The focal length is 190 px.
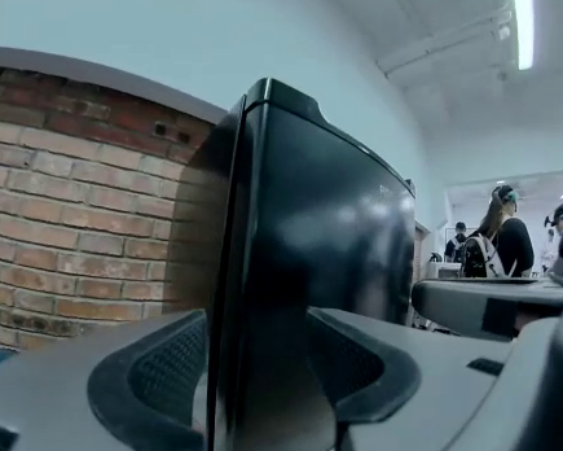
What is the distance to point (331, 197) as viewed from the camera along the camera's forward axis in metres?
0.193

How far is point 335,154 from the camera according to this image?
0.196 meters

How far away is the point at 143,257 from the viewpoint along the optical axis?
45.2cm

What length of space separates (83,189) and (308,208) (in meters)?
0.551

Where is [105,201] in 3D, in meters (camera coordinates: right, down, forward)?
(-0.450, -0.056, 0.383)

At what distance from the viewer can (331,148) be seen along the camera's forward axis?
19.3 centimetres

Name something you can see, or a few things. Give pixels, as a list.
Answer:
- brick wall (9, 202)

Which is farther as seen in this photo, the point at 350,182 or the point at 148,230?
the point at 148,230

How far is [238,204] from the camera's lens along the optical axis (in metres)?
0.157

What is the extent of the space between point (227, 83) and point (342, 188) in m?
0.530

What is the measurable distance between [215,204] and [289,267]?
10.1cm

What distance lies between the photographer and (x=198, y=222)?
0.235 meters

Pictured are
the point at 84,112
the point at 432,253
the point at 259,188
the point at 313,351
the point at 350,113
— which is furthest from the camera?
the point at 432,253

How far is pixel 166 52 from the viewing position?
14.08 inches

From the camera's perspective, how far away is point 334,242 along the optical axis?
0.196 metres

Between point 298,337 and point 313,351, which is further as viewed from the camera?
point 298,337

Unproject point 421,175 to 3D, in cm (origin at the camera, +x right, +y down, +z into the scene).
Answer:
(172.5, -58.0, 213.0)

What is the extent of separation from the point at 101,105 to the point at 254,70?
0.500 m
